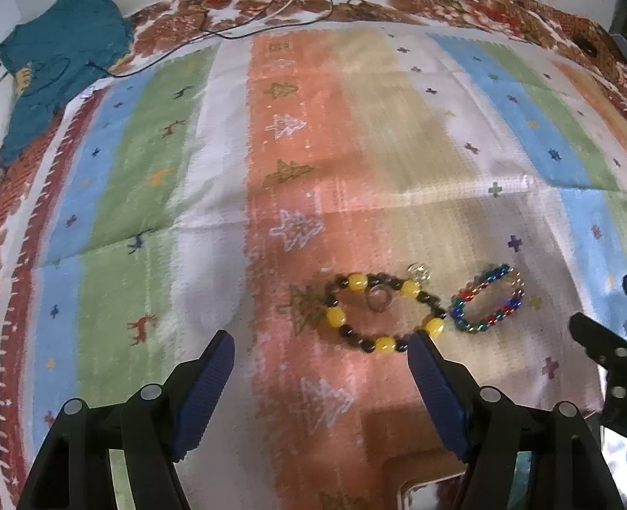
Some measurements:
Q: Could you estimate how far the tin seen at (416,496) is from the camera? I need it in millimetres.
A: 141 mm
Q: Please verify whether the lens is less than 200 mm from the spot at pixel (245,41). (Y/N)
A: N
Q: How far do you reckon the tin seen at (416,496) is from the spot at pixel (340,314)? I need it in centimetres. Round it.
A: 15 cm
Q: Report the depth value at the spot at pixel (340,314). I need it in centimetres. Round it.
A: 20 cm
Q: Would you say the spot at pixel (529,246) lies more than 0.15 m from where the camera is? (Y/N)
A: Y
